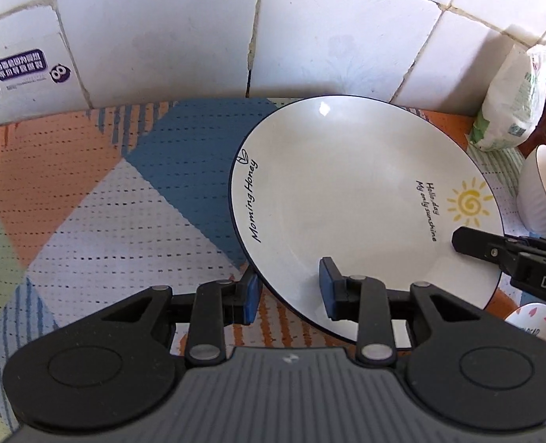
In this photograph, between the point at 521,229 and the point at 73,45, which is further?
the point at 521,229

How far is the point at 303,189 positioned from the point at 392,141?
0.094m

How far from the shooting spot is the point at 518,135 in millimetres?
230

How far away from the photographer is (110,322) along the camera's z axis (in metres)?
0.067

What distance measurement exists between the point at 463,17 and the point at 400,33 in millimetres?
65

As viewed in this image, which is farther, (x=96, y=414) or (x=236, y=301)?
(x=236, y=301)

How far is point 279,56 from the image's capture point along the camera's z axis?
0.209 metres

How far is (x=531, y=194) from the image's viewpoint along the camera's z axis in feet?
0.673

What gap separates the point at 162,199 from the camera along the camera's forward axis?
0.199m

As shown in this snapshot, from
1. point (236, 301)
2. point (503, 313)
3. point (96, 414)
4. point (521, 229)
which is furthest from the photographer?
point (521, 229)

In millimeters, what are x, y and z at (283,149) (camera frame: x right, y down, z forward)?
(7, -50, 200)

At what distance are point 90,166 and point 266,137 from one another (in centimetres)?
14.3

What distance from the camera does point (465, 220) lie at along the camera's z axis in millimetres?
188

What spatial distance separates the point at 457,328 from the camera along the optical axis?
0.207 feet

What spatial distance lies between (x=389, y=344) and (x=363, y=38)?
0.744ft

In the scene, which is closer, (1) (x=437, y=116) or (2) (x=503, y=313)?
(2) (x=503, y=313)

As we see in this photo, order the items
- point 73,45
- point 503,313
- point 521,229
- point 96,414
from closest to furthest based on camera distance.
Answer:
point 96,414, point 73,45, point 503,313, point 521,229

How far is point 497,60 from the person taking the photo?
0.679ft

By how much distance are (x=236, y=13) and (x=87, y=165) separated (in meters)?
0.163

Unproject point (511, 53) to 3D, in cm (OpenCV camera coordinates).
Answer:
(23.2, -15.9, 17.7)

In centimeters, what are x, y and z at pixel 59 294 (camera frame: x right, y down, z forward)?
(-15.1, 5.5, 16.3)

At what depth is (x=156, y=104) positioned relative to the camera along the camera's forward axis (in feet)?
0.721

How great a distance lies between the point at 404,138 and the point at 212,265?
0.597ft
